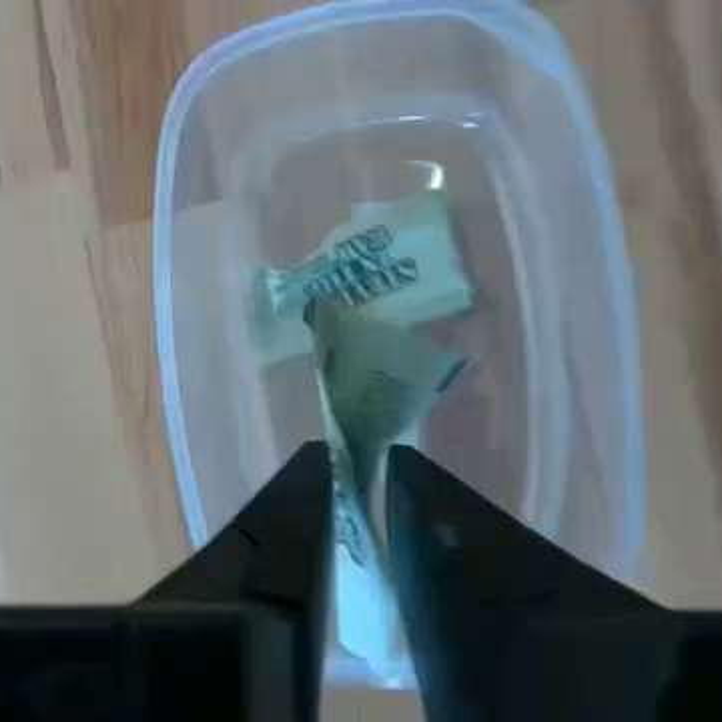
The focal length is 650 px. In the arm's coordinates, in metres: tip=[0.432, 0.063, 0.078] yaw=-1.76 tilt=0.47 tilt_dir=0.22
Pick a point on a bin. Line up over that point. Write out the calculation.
Bin: at (574, 301)
Where the gripper would land: (398, 453)
Gap right in the image: about 0.049 m
Gap up in the image: about 0.042 m
Image right, in the arm's axes = (cos(yaw), sin(yaw)) = (cos(-1.76), sin(-1.76)) = (-0.188, -0.982)
Image up, in the arm's axes = (-sin(yaw), cos(yaw)) = (0.982, -0.188)
Move = gap right * image right + gap up * image up = 0.049 * (-0.188, -0.982) + 0.042 * (0.982, -0.188) = (0.032, -0.056) m
New position = tip + move = (0.432, 0.063) + (0.032, -0.056) = (0.464, 0.007) m
Length of the move = sqrt(0.032^2 + (-0.056)^2) = 0.064 m
Lined up before the move (within 0.02 m)? 0.064 >= 0.02, so no
